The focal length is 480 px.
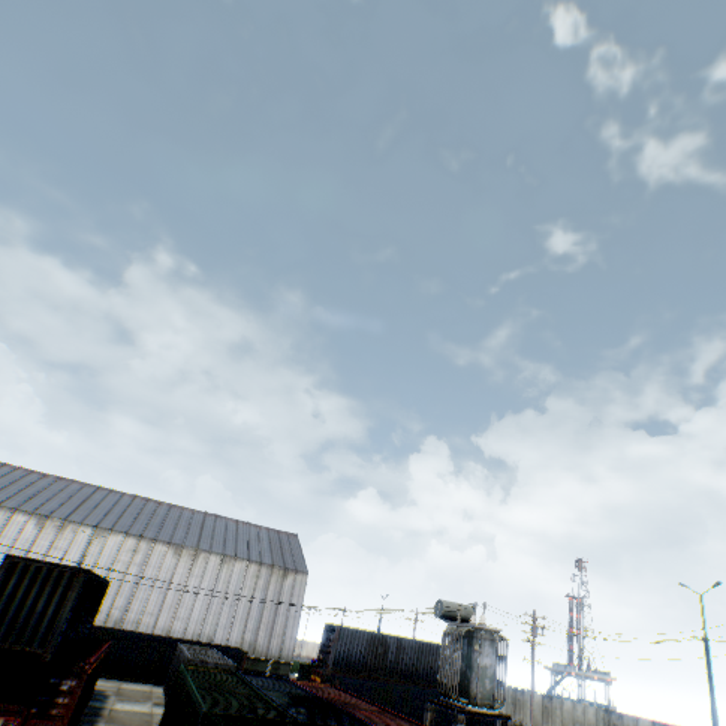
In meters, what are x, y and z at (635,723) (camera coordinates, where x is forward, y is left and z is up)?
(29.44, -19.03, -25.41)

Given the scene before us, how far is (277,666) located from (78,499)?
97.1 ft

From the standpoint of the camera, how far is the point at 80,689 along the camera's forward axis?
1757 cm

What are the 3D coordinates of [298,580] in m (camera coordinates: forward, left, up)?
(55.45, 7.34, -26.28)

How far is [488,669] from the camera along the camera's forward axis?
55.3 feet

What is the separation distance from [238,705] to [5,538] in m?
45.6

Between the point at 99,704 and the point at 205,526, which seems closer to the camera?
the point at 99,704

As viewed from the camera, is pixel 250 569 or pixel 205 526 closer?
pixel 250 569

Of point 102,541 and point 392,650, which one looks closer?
point 392,650

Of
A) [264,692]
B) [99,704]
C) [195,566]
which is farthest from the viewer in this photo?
[195,566]

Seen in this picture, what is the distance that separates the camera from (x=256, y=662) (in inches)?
1917

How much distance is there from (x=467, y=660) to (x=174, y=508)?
5499cm

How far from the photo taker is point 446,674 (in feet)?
57.4

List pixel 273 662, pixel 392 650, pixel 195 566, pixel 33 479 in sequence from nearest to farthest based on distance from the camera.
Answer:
pixel 392 650
pixel 273 662
pixel 195 566
pixel 33 479

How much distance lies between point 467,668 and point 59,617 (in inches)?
588

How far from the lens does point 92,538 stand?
4624 centimetres

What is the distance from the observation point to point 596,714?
3236 cm

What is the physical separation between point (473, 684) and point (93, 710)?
66.5 feet

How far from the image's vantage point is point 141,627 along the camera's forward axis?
47110mm

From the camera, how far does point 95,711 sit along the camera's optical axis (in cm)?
2414

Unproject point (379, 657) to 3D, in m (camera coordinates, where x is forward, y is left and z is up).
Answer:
(31.76, -1.26, -20.97)

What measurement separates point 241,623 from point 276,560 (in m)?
8.15

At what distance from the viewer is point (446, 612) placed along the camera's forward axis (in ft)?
65.3
